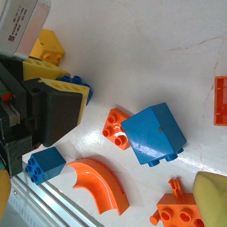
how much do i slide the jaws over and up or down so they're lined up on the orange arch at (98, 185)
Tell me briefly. Just 0.1 inches left and 3.8 inches down.
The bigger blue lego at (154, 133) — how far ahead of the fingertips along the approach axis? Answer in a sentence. I'd say 1.9 inches.
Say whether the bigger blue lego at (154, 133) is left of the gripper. no
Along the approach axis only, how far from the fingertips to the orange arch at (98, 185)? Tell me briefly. Something like 3.3 inches.
